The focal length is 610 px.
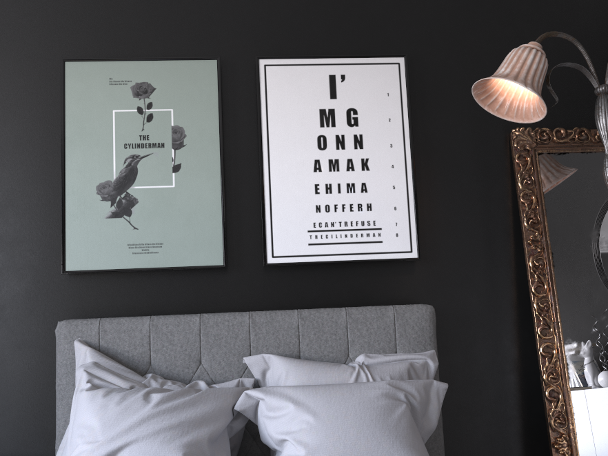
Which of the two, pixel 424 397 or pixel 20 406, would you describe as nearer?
pixel 424 397

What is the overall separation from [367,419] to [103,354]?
122 cm

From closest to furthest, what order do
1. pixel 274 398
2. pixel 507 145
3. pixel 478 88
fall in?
pixel 274 398, pixel 478 88, pixel 507 145

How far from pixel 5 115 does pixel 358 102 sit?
1.77 metres

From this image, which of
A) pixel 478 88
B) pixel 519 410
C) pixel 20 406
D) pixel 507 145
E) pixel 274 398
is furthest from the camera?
pixel 507 145

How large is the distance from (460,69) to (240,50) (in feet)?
3.85

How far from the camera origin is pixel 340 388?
2411 millimetres

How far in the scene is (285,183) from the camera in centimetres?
307

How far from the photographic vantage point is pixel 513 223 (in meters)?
3.20

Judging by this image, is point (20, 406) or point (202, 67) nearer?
point (20, 406)

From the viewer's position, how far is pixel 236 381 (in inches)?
106

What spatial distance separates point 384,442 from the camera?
2.22m

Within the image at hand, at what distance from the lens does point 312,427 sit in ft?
7.36

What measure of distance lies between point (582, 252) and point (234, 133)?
6.14 ft

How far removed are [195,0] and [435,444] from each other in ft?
8.29

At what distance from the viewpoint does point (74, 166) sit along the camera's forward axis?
2985mm

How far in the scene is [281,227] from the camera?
3037mm

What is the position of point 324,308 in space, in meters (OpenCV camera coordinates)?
(0.10, 0.39, 2.92)

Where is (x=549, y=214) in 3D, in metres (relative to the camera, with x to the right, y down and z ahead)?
(1.26, -0.07, 3.16)

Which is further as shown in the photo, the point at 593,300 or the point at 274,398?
the point at 593,300

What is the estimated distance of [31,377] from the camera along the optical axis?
9.42 feet

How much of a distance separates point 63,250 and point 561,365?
246 cm

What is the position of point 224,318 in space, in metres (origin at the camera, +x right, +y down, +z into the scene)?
(-0.37, 0.42, 2.85)
